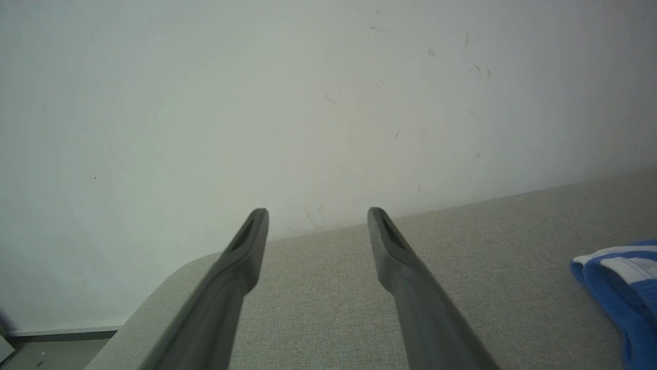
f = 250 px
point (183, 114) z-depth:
19 in
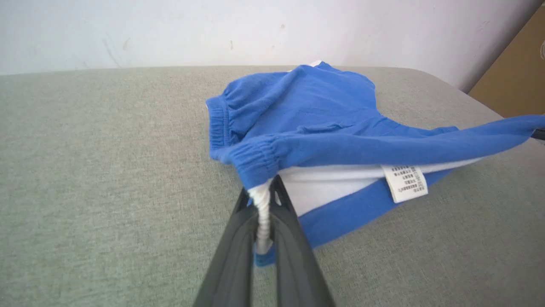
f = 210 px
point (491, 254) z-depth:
7 in
